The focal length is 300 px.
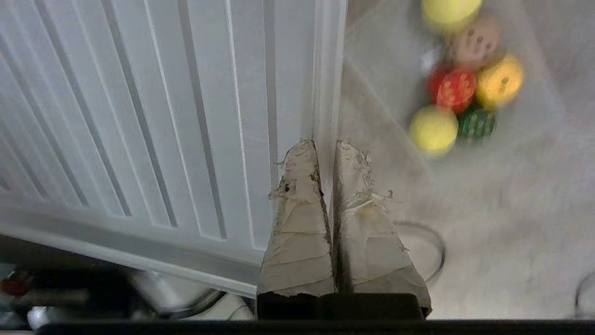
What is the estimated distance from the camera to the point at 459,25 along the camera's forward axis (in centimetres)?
33.9

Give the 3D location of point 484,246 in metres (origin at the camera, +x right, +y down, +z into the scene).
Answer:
(0.378, 0.155, 0.608)

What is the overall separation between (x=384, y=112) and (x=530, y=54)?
0.21 metres

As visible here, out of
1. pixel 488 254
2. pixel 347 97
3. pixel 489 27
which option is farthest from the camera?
pixel 488 254

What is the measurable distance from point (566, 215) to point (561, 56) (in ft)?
1.05

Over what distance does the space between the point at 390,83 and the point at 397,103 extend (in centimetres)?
3.4

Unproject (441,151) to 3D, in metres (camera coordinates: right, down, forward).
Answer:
(0.200, -0.026, 0.421)

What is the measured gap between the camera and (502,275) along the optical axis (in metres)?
0.65

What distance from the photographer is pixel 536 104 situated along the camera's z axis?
450 mm

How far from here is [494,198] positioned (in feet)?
1.79

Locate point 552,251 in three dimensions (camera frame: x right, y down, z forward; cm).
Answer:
(52.6, 16.8, 61.6)

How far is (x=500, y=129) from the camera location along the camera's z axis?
473mm

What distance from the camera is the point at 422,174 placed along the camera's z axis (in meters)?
0.52

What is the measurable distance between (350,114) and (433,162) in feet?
0.56

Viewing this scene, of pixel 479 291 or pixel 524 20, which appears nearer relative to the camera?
pixel 524 20

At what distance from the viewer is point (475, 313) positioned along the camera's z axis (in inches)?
28.63

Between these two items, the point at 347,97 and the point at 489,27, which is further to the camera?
the point at 347,97

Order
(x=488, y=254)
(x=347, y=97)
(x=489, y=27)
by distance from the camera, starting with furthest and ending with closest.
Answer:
1. (x=488, y=254)
2. (x=347, y=97)
3. (x=489, y=27)

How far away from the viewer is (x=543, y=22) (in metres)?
0.39

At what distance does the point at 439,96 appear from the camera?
38.9 cm

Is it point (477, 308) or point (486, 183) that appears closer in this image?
point (486, 183)

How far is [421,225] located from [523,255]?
243 millimetres

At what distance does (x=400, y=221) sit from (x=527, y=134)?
253 millimetres
